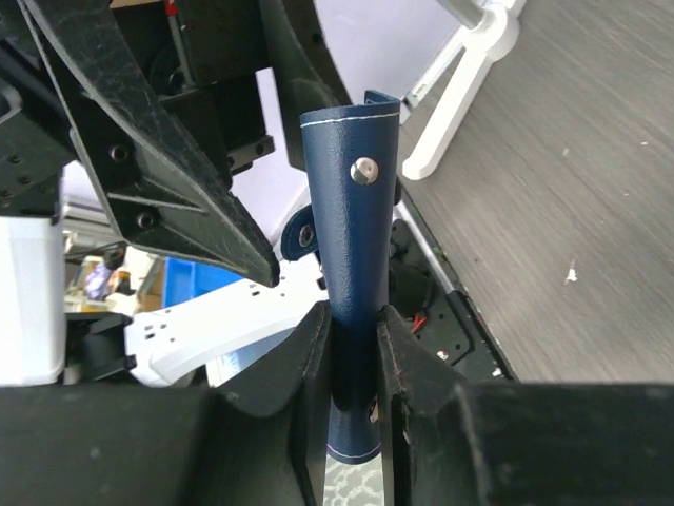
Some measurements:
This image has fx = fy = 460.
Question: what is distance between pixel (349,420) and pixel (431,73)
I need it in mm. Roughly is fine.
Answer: 590 mm

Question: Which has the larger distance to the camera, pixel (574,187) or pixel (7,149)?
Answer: Pixel (574,187)

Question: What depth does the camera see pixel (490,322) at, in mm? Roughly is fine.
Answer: 459 mm

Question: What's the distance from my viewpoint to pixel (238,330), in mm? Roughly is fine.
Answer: 434 mm

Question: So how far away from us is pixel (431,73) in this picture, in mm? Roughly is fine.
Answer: 627 mm

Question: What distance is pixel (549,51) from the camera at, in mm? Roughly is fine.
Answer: 462 mm

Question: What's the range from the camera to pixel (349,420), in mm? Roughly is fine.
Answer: 136 mm

